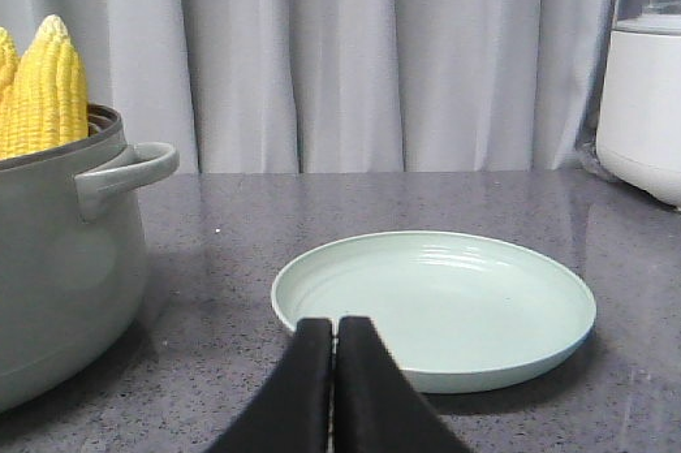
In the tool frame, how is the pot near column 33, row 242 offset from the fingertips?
5.6 in to the left, 2.2 in down, 7.1 in forward
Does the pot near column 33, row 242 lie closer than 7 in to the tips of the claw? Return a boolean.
False
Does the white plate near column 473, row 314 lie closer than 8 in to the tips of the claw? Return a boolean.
False
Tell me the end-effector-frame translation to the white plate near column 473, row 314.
3.6 in to the right, 5.7 in down, 10.3 in forward
